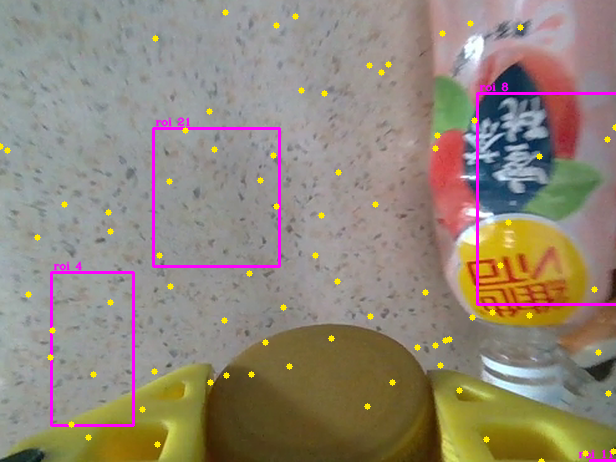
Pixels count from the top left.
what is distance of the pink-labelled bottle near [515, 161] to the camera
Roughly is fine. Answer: about 6 inches
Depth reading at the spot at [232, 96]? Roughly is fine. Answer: about 8 inches
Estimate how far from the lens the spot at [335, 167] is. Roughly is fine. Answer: about 8 inches
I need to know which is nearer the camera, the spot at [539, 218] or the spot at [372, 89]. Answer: the spot at [539, 218]
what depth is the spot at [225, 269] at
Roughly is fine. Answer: about 8 inches
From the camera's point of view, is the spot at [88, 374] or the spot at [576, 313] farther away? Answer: the spot at [88, 374]
